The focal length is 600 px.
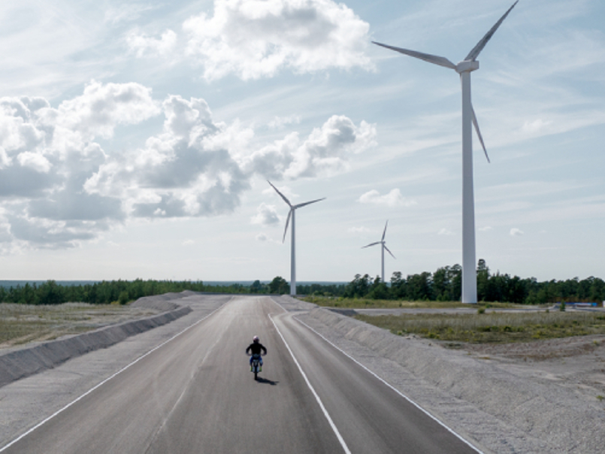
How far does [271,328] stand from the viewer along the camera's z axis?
172ft

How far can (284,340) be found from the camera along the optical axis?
42448 millimetres

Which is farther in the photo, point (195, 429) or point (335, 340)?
point (335, 340)

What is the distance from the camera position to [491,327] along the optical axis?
55834 millimetres

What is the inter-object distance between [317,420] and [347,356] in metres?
17.0

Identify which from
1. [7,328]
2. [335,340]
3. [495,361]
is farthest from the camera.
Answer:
[7,328]

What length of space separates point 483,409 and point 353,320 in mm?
34529

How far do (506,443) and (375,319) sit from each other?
50.8 meters

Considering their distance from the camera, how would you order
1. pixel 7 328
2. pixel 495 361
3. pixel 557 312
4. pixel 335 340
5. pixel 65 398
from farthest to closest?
pixel 557 312
pixel 7 328
pixel 335 340
pixel 495 361
pixel 65 398

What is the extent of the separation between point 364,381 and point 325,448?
36.5 feet

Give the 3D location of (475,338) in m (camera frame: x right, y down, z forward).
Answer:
(13.28, 8.64, 47.87)

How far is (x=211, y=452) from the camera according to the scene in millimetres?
14345

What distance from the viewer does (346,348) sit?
39432 mm

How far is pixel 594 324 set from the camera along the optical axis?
194ft

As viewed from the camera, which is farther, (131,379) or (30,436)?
(131,379)

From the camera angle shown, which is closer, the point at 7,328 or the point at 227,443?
the point at 227,443

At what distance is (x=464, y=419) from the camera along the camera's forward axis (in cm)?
1942

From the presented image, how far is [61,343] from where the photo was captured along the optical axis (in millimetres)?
34095

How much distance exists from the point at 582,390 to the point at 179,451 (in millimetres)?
18741

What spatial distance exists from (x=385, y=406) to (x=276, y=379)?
5.94 m

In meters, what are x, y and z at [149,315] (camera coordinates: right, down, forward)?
(-18.33, 10.62, 71.74)

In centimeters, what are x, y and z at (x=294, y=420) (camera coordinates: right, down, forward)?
(-24, 566, 1782)

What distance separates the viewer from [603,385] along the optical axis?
27782 mm
